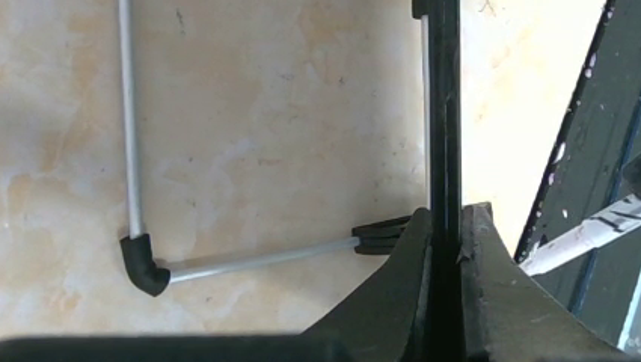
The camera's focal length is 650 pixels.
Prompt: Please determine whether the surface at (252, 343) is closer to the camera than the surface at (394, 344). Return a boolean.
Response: True

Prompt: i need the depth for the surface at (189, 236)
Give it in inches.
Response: About 11.3 inches.

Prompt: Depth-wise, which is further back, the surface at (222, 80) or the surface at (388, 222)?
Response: The surface at (388, 222).

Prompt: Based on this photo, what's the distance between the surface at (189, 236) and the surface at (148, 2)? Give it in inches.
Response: About 3.8 inches.

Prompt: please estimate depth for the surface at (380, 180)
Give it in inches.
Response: About 13.0 inches.

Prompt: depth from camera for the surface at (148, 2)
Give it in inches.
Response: About 10.7 inches.

